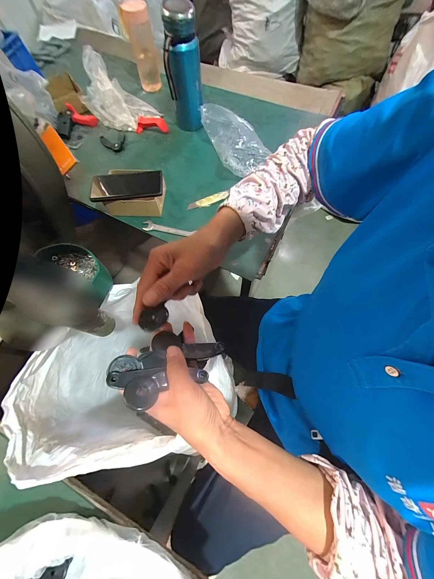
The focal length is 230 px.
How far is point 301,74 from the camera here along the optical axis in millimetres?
1532

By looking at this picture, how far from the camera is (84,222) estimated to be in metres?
1.152

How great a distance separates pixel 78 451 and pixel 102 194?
0.467 metres

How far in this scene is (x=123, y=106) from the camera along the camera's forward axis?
24.00 inches

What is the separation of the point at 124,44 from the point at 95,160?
37.5 cm

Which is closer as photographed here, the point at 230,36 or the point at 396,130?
the point at 396,130

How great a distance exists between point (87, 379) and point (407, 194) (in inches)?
26.58

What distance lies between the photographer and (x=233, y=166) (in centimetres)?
61.1

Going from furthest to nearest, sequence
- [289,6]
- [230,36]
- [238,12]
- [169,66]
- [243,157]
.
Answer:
[230,36], [289,6], [238,12], [243,157], [169,66]

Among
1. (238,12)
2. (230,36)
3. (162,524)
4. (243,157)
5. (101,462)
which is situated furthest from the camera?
(230,36)

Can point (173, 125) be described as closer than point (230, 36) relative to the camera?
Yes

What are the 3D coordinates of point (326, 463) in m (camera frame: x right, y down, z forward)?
(0.127, 0.201, 0.264)

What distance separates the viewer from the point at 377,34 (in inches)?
41.43

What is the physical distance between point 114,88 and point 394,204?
0.711 metres

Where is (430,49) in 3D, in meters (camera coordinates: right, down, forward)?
(0.696, -0.781, 0.744)

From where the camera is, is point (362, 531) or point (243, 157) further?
point (243, 157)

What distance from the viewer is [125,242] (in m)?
1.291

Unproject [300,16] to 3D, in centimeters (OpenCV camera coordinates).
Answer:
(48.8, -159.4, 133.6)

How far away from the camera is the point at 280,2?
1232 mm

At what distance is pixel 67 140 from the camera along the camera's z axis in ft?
1.927

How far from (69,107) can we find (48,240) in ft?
1.104

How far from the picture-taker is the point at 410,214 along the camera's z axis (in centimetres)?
19.0

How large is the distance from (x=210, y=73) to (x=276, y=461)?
1.116 m
